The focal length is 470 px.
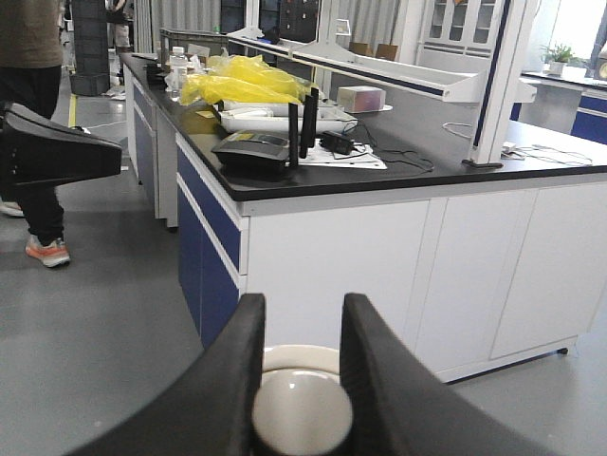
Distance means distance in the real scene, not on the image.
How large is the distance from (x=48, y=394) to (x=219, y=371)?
168.2 cm

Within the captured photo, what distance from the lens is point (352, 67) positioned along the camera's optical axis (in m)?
1.607

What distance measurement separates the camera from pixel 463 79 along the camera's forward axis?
1.280m

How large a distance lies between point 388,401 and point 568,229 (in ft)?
5.357

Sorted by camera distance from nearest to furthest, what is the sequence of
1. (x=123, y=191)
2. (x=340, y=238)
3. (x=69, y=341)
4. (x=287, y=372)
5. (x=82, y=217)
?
(x=287, y=372) → (x=340, y=238) → (x=69, y=341) → (x=82, y=217) → (x=123, y=191)

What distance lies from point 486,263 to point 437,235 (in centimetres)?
23.4

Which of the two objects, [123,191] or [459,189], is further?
[123,191]

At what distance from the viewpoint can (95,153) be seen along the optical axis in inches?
12.66

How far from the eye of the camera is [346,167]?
1182 millimetres

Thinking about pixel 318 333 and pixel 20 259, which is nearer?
pixel 318 333

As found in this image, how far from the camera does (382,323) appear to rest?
107 millimetres

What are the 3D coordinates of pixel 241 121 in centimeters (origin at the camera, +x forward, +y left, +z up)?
(138.5, 19.2, 27.0)

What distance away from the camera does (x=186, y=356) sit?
1680 millimetres

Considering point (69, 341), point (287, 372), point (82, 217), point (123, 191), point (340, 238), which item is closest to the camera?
point (287, 372)

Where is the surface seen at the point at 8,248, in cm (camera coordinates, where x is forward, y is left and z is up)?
(227.3, 144.1, -17.4)

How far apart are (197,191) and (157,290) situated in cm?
79.8

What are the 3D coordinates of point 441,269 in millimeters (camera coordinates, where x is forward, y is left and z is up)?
(1330, -381, -161)

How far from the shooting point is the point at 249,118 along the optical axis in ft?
4.601

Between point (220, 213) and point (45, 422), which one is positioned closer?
point (220, 213)

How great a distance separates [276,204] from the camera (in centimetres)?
104.7

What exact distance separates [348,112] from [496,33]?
29.59 inches

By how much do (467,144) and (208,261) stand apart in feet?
2.969

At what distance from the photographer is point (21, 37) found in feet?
5.667
